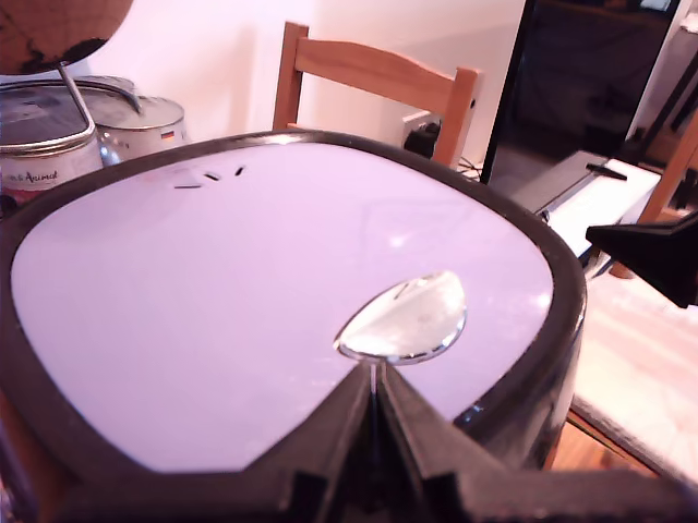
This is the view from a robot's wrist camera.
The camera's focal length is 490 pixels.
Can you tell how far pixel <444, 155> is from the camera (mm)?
697 mm.
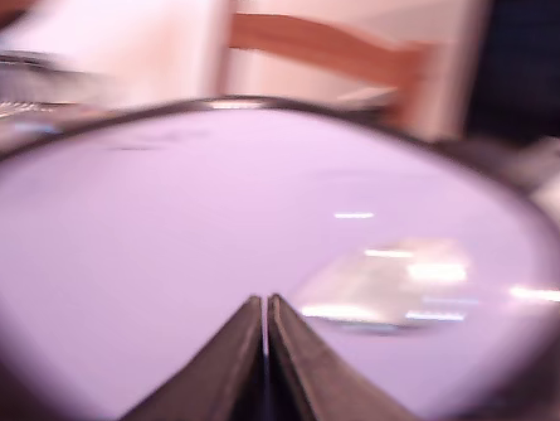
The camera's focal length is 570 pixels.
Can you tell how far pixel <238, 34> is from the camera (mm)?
833 mm.
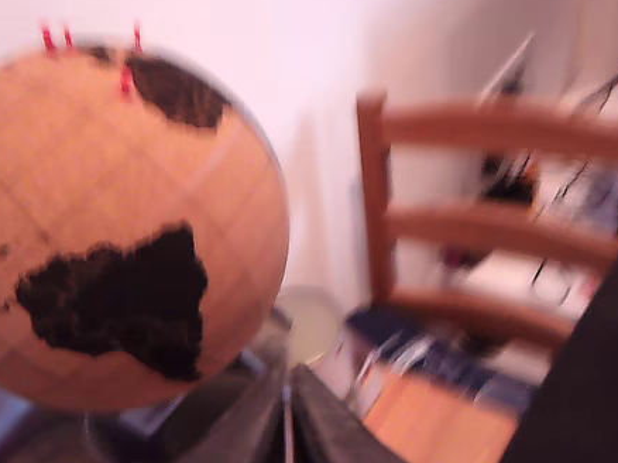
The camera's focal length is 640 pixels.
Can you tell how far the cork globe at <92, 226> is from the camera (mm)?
314 mm.
